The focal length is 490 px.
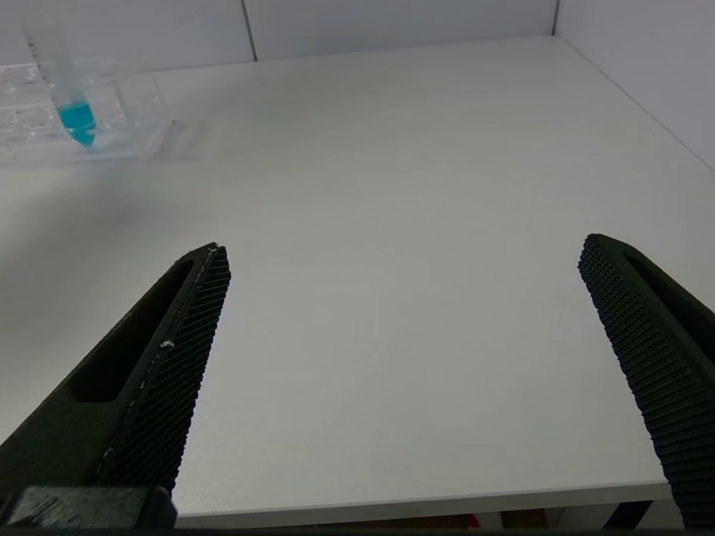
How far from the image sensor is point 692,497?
0.253ft

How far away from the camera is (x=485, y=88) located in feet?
1.825

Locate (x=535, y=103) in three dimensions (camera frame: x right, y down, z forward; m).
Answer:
(0.191, -0.176, 0.518)

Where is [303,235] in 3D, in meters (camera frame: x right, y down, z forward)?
(-0.042, -0.025, 0.381)

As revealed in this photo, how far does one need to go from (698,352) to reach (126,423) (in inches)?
3.66

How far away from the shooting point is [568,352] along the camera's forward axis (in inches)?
11.01

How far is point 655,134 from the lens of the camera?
17.78 inches

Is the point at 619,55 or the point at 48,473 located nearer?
the point at 48,473

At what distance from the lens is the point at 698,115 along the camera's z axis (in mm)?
408

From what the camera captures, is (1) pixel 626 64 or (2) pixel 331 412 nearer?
(2) pixel 331 412

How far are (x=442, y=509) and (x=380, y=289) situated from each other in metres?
0.145

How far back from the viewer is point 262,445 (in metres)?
0.254

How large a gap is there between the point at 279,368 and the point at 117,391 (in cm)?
20.7

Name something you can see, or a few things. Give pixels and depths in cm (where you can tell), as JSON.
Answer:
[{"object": "table", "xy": [408, 187], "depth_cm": 41.8}, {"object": "clear rack", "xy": [21, 120]}, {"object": "blue tube", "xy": [70, 97], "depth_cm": 46.1}]

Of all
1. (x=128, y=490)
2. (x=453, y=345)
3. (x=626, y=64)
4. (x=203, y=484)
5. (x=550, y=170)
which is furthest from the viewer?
(x=626, y=64)

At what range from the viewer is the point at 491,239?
359mm

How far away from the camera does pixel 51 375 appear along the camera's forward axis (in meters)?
0.291

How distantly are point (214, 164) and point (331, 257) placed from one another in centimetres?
19.1
